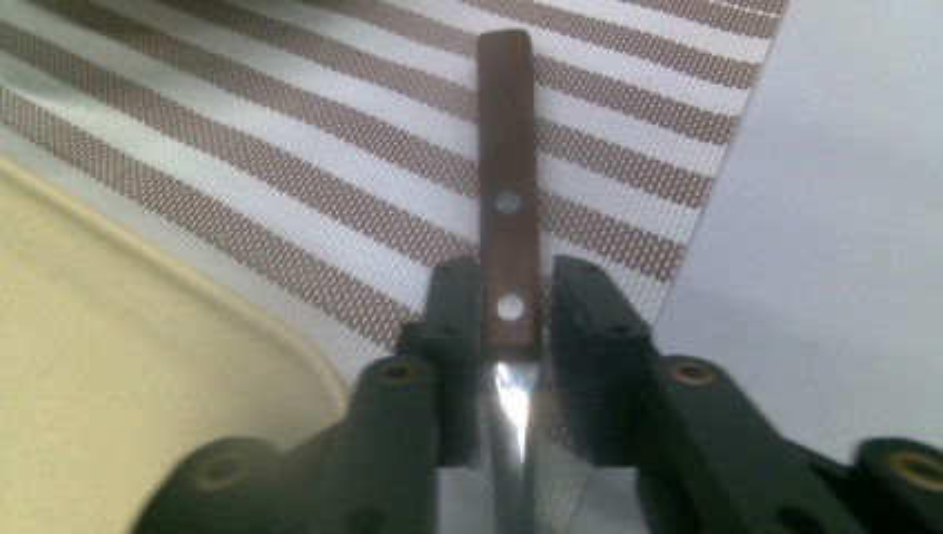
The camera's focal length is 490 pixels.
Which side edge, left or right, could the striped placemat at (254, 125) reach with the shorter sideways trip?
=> left
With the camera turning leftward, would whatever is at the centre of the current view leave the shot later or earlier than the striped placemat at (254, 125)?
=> earlier
